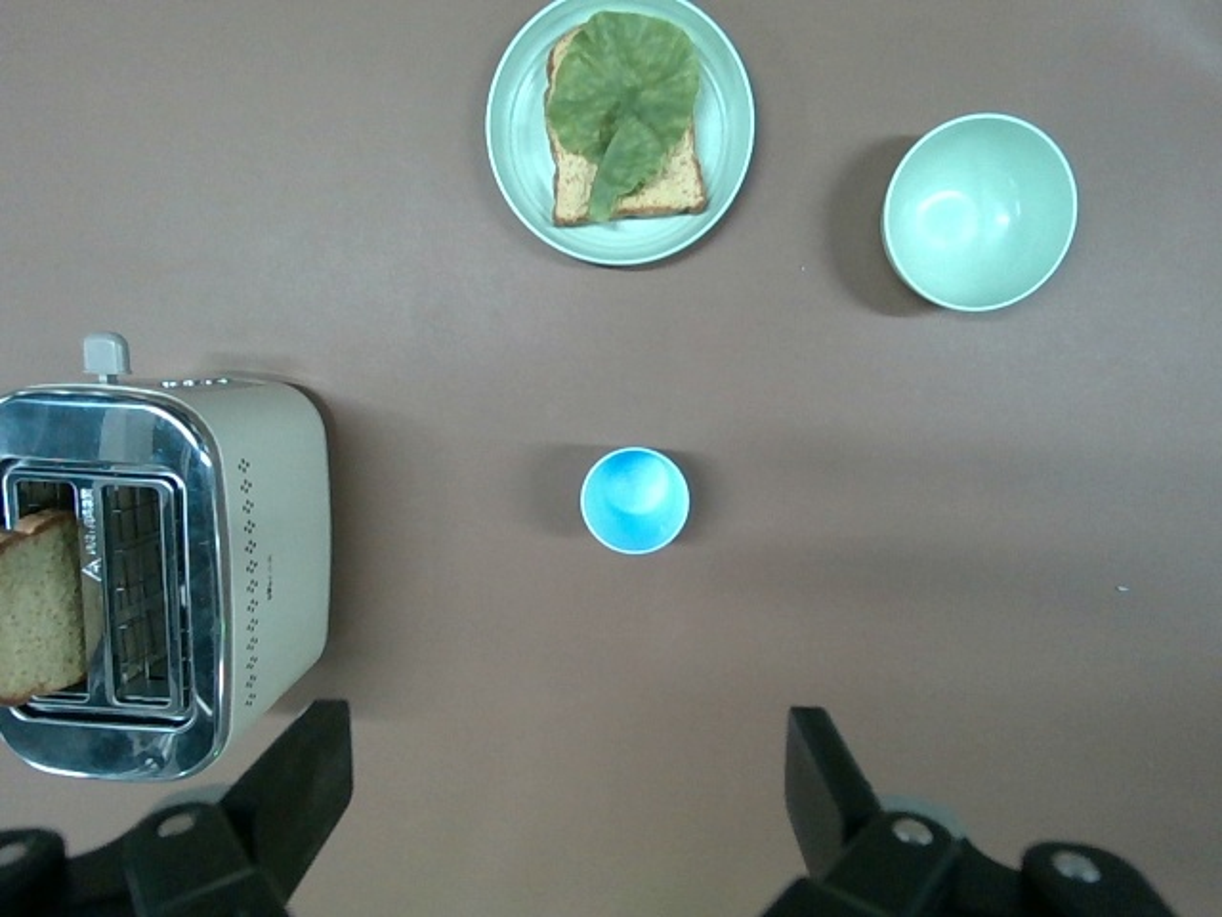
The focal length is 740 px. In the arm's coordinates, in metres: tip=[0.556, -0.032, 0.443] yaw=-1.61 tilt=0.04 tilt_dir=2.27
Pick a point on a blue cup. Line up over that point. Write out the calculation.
Blue cup: at (634, 491)
Where the gripper would land: (619, 482)
Offset right in the image ≈ 0.011 m
Offset up in the image ≈ -0.008 m
Image right, in the arm's axes = (cos(yaw), sin(yaw)) = (cos(-1.61), sin(-1.61)) = (-0.039, -0.999)
Image up, in the arm's axes = (-sin(yaw), cos(yaw)) = (0.999, -0.039)
Move = offset right × image right + offset up × image up = 0.011 × (-0.039, -0.999) + (-0.008) × (0.999, -0.039) = (-0.008, -0.011) m
Goal = tip + move = (0.556, -0.032) + (-0.008, -0.011) = (0.548, -0.043) m
Length of the move = √((-0.008)² + (-0.011)²) = 0.014 m
Lined up already (within 0.02 m)? 0.014 < 0.02, so yes
